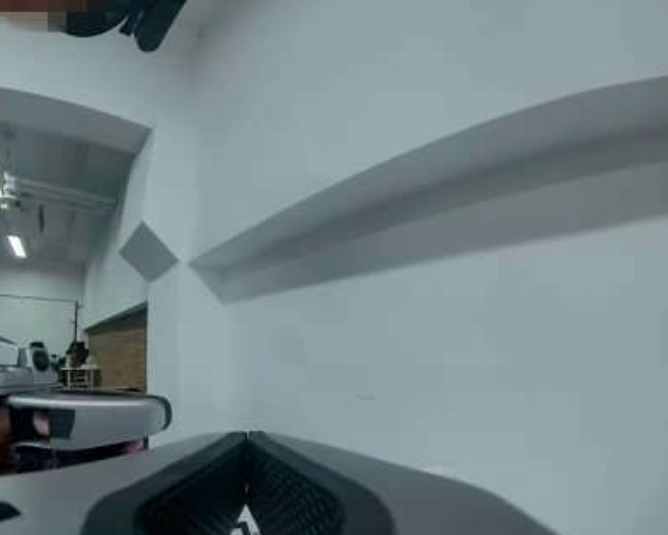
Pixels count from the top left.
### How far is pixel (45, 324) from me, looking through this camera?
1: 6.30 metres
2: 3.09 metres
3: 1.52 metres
2

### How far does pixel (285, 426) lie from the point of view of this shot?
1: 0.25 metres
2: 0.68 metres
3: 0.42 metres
2

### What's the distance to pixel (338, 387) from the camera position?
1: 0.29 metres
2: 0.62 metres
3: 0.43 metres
2

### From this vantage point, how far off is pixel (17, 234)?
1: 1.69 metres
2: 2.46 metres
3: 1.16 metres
2

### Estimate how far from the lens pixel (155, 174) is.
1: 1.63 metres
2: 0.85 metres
2

